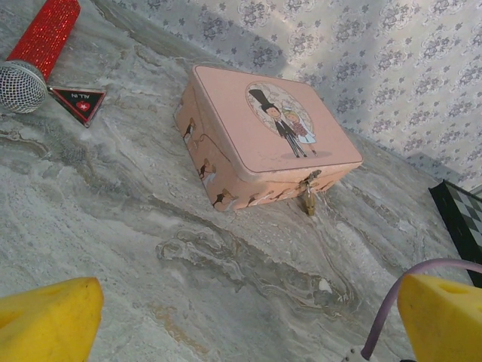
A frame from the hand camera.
Q1. Would at least one of these be false in the camera view: 'the red glitter microphone is right of the gripper', 'the gripper is left of the red glitter microphone'?
A1. yes

Q2. Moving sideways, through which edge could the red glitter microphone leave the frame only after the longer trip: right or left?
A2. right

